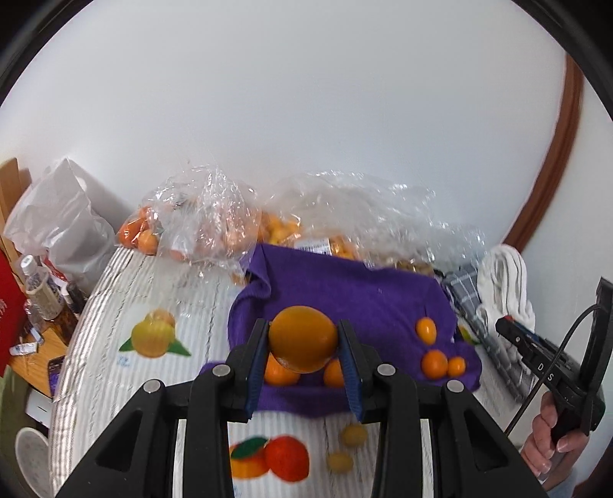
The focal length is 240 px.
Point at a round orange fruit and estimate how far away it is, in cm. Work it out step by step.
Position in the image: (303, 338)
Edge pixels: (274, 317), (329, 360)
Apparent span = sqrt((329 - 274)**2 + (360 - 317)**2) = 70 px
Real span ~ 3.3 cm
Distance from the camera = focal length * real span / apparent span = 240 * 3.3 / 70 = 11.3 cm
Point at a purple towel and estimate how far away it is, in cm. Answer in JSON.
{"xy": [384, 303], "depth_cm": 35.2}
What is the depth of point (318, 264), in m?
0.35
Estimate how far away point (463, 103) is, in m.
0.30
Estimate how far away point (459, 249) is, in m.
0.37
